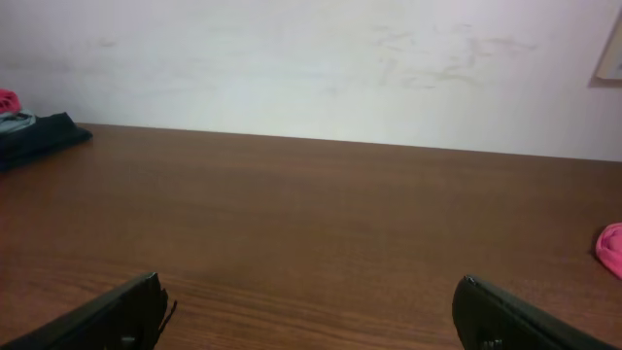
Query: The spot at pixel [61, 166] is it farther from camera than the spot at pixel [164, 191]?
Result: yes
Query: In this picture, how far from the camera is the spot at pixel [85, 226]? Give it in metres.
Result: It's about 0.395 meters away.
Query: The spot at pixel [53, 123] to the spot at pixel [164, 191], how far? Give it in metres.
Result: They're about 0.328 meters apart.
